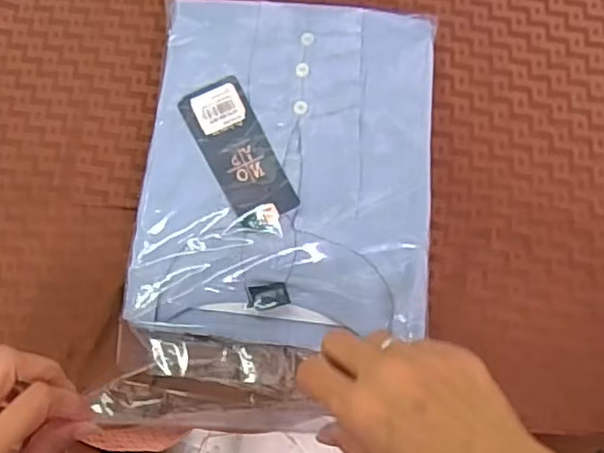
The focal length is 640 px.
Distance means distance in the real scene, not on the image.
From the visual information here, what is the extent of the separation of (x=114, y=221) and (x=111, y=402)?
15.8cm

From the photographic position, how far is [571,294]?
50.0 cm

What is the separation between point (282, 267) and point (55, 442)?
0.190m

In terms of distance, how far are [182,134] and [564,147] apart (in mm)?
298

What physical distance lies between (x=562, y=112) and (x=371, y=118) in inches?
6.47

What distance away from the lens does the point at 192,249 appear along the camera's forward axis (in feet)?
1.477

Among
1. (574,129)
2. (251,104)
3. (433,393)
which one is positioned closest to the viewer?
(433,393)

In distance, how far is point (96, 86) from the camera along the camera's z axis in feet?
1.717

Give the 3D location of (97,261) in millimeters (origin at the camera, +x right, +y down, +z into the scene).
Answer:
(-155, 26, 463)

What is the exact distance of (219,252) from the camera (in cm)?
44.7

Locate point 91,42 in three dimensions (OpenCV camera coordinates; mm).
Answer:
(-182, -157, 539)

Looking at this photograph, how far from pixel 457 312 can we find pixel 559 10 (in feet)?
0.938

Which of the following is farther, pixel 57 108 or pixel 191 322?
pixel 57 108

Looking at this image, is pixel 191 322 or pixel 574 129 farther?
pixel 574 129

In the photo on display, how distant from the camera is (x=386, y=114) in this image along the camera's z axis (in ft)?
1.647

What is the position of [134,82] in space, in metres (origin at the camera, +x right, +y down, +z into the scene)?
(-0.142, -0.120, 0.531)

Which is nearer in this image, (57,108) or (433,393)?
(433,393)

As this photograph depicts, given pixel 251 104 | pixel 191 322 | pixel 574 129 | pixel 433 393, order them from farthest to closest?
1. pixel 574 129
2. pixel 251 104
3. pixel 191 322
4. pixel 433 393

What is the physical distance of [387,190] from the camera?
18.98 inches

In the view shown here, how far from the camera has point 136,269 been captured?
1.460ft

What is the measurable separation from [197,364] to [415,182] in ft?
0.683

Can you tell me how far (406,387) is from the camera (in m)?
0.316

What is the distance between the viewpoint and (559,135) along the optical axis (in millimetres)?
552
